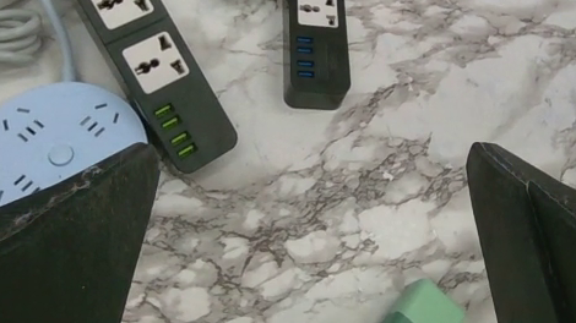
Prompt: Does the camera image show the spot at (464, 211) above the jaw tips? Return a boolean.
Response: False.

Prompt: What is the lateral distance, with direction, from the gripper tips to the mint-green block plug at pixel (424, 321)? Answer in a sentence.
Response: The sideways correction needed to align the end effector with the mint-green block plug at pixel (424, 321) is 6.4 centimeters to the right.

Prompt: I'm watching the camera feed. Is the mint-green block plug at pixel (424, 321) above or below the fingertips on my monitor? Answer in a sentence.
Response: The mint-green block plug at pixel (424, 321) appears below the fingertips in the image.

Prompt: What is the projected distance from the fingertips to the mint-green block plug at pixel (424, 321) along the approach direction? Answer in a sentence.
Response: Along the tool axis, the mint-green block plug at pixel (424, 321) sits beyond the tool tip by 2.7 centimeters.

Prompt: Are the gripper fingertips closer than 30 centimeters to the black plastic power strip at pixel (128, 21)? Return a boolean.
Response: True

